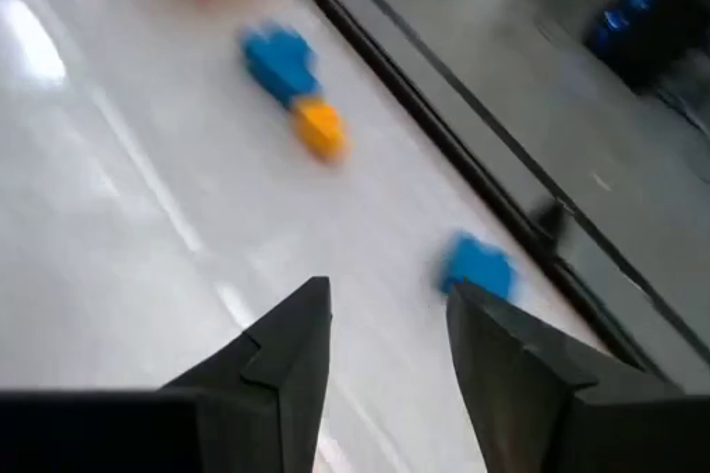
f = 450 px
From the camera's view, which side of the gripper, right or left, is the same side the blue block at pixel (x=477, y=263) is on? Right.
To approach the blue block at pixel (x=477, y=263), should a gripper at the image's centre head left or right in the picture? Right.
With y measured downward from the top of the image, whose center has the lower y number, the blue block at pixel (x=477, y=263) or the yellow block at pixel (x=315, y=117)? The yellow block.
